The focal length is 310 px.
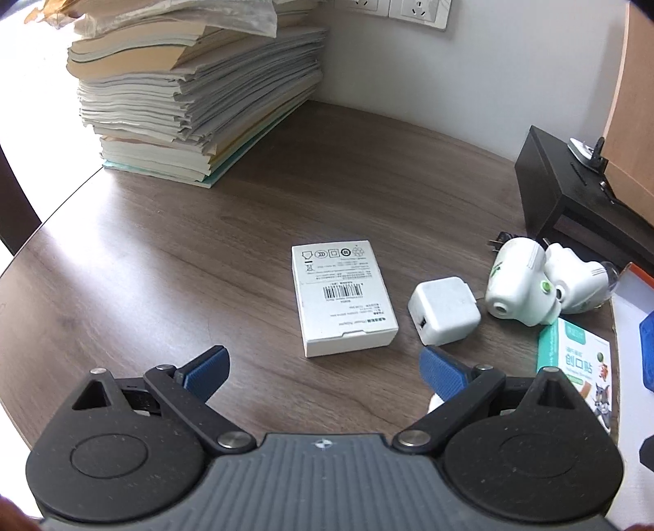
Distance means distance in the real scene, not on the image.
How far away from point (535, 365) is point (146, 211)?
1.279 feet

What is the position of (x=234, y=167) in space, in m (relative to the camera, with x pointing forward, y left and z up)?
(0.321, 0.105, 0.126)

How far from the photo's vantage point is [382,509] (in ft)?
0.132

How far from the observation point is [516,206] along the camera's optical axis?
1.043ft

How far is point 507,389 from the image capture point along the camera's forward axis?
8.3cm

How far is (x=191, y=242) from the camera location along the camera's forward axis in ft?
0.827

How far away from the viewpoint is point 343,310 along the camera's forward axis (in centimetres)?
19.0

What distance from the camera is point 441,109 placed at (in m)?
0.396

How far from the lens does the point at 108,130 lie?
0.875ft

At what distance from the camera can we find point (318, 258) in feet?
0.700

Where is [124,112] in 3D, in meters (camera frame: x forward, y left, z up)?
(0.233, 0.212, 0.175)

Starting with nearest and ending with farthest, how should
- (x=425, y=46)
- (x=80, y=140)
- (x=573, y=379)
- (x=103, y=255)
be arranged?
(x=573, y=379) < (x=103, y=255) < (x=425, y=46) < (x=80, y=140)

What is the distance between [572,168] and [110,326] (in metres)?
0.500

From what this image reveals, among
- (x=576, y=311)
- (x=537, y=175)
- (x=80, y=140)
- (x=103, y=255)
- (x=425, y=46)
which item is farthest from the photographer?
(x=80, y=140)

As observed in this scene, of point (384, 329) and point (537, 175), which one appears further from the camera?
point (537, 175)

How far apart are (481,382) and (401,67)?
45.8cm

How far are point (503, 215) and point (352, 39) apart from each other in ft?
1.119

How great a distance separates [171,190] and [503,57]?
1.552 ft

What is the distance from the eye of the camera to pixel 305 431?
0.550 feet

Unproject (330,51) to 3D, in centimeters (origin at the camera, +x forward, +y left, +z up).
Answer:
(38.7, -0.7, 36.2)

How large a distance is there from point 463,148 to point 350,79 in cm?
21.0

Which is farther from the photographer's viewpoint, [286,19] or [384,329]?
[286,19]

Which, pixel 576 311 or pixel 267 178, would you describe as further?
pixel 267 178
